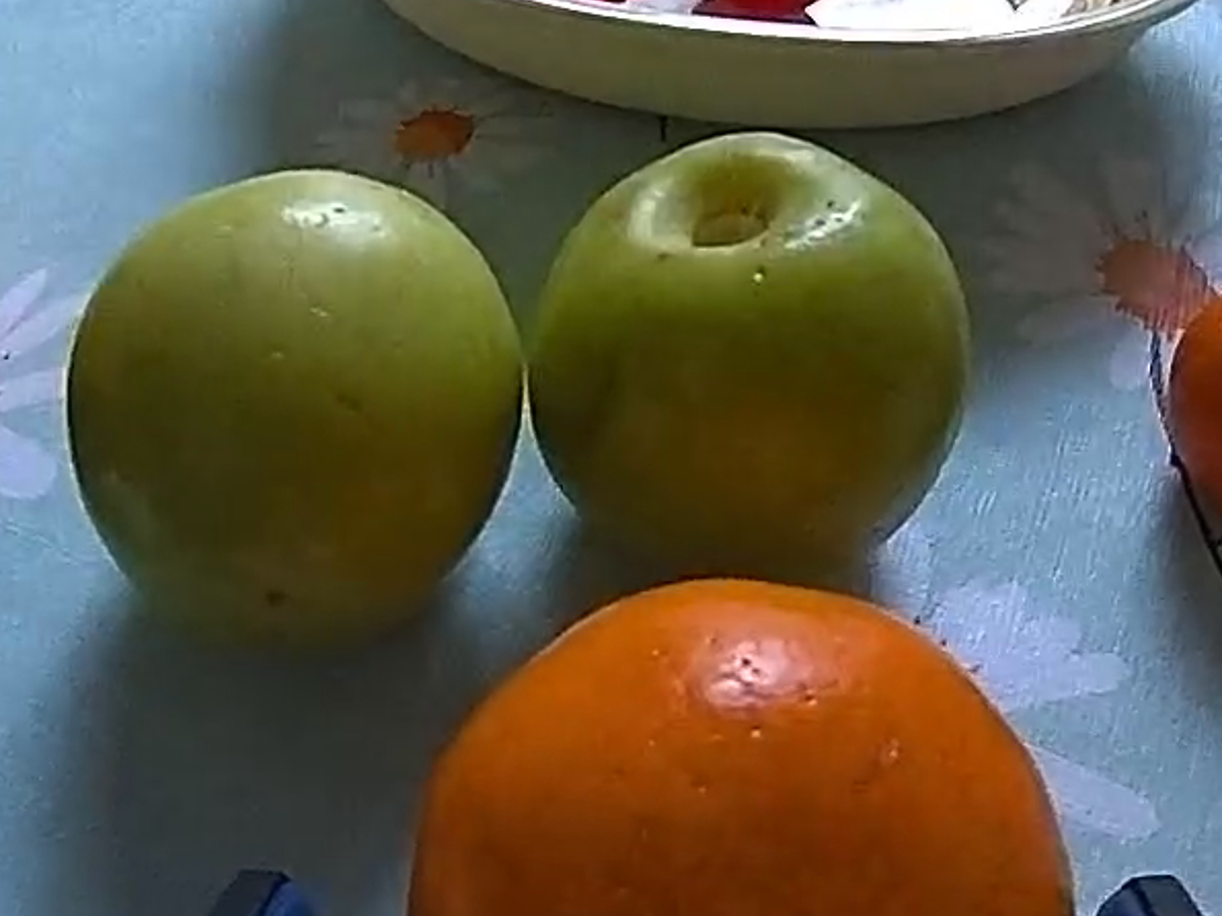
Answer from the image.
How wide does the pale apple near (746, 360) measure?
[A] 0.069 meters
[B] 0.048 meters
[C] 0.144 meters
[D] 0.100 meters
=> B
